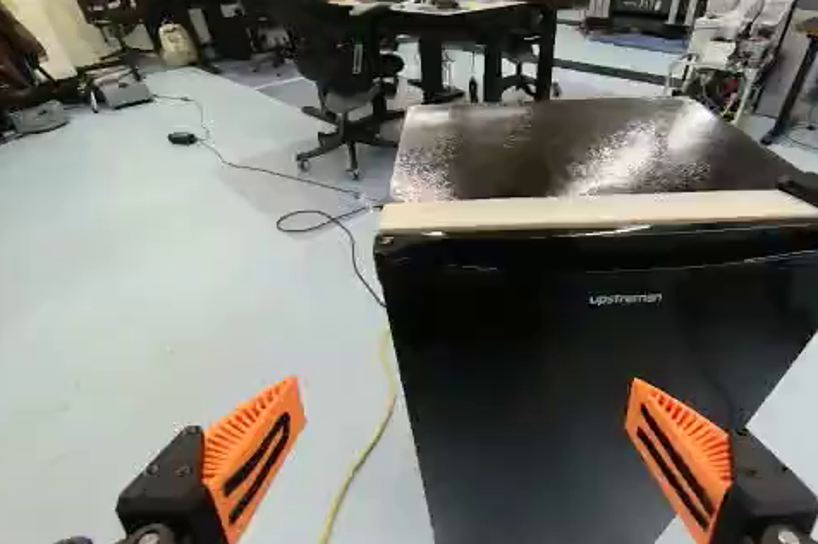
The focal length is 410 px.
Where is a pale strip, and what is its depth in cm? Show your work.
Pixel: (604, 210)
Edge pixels: (377, 220), (810, 204)
Size in pixels = sqrt((810 - 377)^2 + (220 - 204)^2) = 433 px
Physical size: about 42.3 cm
Distance from the camera = focal length * physical size / size in pixels = 410 * 42.3 / 433 = 40.1 cm
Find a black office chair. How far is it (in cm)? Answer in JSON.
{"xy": [330, 36], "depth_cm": 183.1}
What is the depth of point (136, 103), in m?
3.68
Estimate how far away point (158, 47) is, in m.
4.89
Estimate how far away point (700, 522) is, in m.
0.13
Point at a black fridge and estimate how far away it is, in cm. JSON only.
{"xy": [552, 407], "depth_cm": 51.7}
